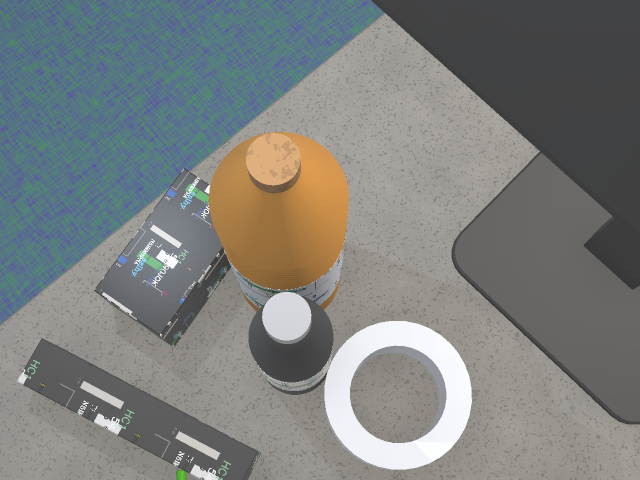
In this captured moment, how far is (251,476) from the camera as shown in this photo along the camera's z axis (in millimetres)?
797

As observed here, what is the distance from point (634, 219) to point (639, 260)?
8.3cm

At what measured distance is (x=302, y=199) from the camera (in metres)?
0.564

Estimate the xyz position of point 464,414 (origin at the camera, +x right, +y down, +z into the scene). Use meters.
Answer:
(0.113, 0.136, 0.762)

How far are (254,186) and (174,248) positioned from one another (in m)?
0.232

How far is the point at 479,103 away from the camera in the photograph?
0.873 m

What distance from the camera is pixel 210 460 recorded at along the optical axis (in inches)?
29.62

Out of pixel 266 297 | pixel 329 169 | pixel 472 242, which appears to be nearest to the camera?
pixel 329 169

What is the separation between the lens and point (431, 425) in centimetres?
80.4

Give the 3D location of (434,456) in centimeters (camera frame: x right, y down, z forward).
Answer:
(8.9, 16.8, 75.4)

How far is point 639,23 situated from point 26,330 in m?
0.554

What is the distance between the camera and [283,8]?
1.622m

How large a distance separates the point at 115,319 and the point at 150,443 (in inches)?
4.83

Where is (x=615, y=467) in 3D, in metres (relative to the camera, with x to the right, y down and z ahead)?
(0.242, 0.187, 0.799)

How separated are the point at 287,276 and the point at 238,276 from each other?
0.271 feet

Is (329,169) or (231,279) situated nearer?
(329,169)

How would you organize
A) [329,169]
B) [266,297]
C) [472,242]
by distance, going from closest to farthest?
[329,169]
[266,297]
[472,242]

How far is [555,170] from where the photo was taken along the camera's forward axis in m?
0.848

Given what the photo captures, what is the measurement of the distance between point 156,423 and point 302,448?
0.408ft

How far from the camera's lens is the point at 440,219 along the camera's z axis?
84.8 cm

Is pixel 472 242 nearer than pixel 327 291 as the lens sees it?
No

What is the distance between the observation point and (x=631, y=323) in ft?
2.680

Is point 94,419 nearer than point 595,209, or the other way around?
point 94,419
